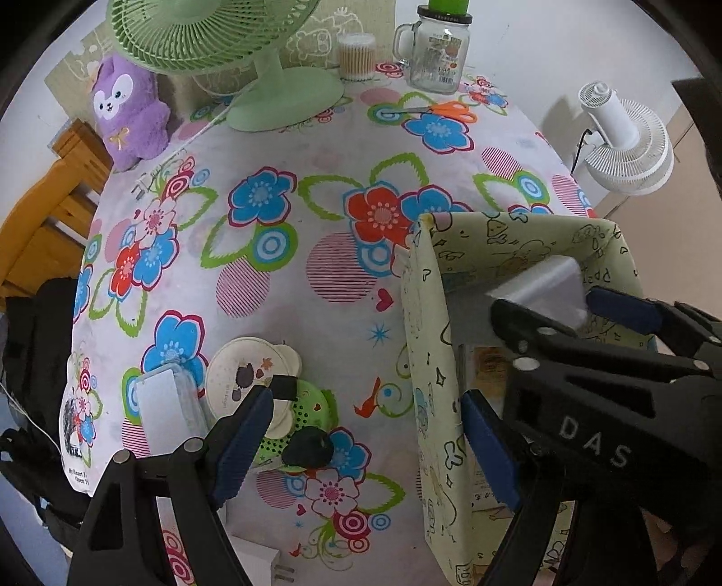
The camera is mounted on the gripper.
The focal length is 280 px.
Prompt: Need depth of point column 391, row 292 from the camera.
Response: 22.2 centimeters

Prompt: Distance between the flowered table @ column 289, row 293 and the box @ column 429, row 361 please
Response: 14.4 centimeters

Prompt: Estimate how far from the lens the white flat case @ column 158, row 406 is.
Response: 17.0 centimeters

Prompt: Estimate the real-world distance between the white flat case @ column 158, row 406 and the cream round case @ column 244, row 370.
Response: 8.6 centimeters

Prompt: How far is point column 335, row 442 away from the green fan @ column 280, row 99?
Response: 40.4 centimeters

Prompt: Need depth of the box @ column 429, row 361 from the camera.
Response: 11.8 centimeters

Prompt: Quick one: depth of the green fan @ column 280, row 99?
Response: 27.7 centimeters

